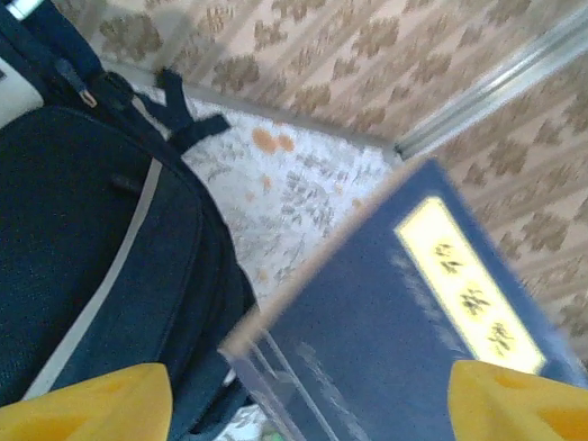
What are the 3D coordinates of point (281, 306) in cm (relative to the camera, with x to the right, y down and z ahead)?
(-0.4, 2.5, 12.8)

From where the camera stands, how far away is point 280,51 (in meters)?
0.566

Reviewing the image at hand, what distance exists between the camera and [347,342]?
0.452 feet

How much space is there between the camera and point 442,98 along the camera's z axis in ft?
2.542

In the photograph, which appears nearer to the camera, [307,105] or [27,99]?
[27,99]

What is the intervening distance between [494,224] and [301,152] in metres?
0.373

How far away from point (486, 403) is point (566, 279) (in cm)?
70.9

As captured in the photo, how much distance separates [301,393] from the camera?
12.5cm

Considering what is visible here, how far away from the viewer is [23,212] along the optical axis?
0.279 meters

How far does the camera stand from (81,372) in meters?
0.256

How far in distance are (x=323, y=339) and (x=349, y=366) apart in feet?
0.041

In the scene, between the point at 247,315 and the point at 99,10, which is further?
the point at 99,10

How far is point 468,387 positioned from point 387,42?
596 millimetres

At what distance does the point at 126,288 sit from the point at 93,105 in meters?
0.172

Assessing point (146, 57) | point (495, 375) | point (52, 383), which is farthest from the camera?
point (146, 57)

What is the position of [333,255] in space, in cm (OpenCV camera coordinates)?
(1.3, 1.2, 14.5)

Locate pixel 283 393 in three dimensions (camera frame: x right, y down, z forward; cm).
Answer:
(-0.3, 4.8, 12.3)

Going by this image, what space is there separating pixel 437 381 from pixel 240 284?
232 mm

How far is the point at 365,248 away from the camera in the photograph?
155mm

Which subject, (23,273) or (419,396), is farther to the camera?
(23,273)

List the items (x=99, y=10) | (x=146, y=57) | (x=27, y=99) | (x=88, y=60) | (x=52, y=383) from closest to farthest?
1. (x=52, y=383)
2. (x=27, y=99)
3. (x=88, y=60)
4. (x=99, y=10)
5. (x=146, y=57)

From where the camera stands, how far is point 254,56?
56.3cm

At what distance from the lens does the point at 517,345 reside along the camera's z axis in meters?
0.185
